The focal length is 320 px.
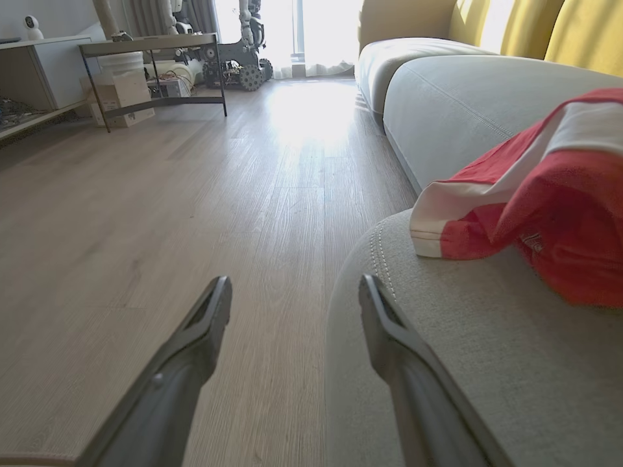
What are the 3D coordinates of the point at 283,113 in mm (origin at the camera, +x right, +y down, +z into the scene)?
(-182, -766, 2067)

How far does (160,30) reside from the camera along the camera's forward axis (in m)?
2.832

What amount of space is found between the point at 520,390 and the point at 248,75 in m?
3.121

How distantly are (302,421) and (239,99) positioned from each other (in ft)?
8.278

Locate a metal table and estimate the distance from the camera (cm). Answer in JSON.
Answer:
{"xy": [156, 43], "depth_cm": 167.7}

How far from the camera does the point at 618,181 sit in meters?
0.125

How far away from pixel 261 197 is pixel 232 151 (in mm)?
523

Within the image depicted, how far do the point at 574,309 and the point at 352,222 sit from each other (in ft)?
2.530

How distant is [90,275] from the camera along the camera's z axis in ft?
2.571

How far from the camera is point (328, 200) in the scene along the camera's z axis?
1.081 metres

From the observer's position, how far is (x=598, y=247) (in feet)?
0.554

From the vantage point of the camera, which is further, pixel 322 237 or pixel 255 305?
pixel 322 237

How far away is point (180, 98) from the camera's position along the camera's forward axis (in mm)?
2093

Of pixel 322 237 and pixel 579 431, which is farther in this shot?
pixel 322 237

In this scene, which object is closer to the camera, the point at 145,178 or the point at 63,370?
the point at 63,370

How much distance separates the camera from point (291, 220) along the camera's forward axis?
3.203 feet

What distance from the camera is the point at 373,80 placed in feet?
5.284

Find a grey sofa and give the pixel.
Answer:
[461,375]

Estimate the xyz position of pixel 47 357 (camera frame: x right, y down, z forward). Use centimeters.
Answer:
(-50.6, 23.9, 58.1)
